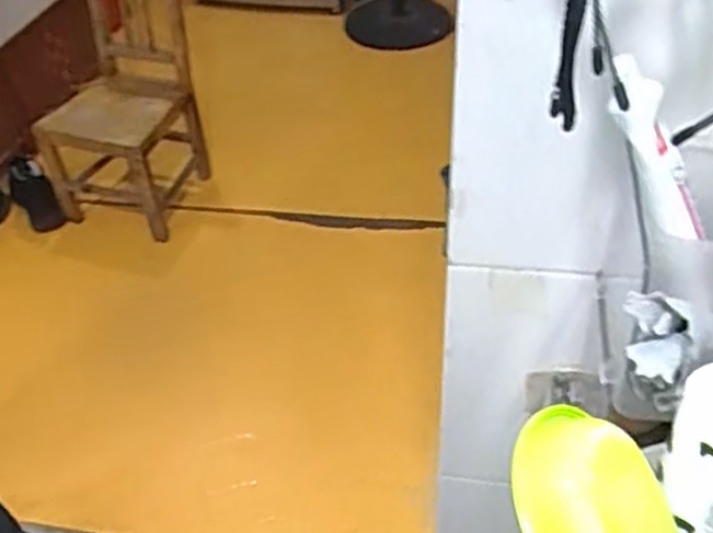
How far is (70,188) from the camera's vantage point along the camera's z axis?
83.01 inches

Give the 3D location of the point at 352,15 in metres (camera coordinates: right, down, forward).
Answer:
(-0.015, -0.836, 2.697)

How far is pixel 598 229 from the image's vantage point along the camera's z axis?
599mm

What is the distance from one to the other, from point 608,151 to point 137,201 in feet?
5.84

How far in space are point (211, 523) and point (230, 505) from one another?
4.8 centimetres

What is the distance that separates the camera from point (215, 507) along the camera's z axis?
5.064ft

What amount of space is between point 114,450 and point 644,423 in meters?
1.66

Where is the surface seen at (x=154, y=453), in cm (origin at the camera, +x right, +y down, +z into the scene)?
(-46.9, 43.6, 189.5)

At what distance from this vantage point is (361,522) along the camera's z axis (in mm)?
1448

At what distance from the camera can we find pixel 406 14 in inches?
105.85

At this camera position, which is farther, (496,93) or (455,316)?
(455,316)

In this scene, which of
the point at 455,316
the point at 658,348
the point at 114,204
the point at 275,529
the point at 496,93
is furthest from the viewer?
the point at 114,204

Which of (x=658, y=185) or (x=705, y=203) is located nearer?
(x=658, y=185)

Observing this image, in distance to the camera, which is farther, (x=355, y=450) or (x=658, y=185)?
(x=355, y=450)

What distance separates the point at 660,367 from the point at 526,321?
0.22 m

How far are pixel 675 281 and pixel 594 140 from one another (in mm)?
112

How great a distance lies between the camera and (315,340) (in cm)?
189.4

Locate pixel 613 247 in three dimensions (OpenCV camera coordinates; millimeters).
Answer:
(191, -14, 602)

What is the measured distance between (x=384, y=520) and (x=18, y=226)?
128.8cm

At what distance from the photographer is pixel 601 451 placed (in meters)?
0.40

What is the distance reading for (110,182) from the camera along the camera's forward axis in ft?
7.11

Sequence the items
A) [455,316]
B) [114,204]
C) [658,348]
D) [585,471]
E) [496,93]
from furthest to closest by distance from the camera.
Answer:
[114,204], [455,316], [496,93], [658,348], [585,471]

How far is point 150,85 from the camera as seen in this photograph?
7.017 feet
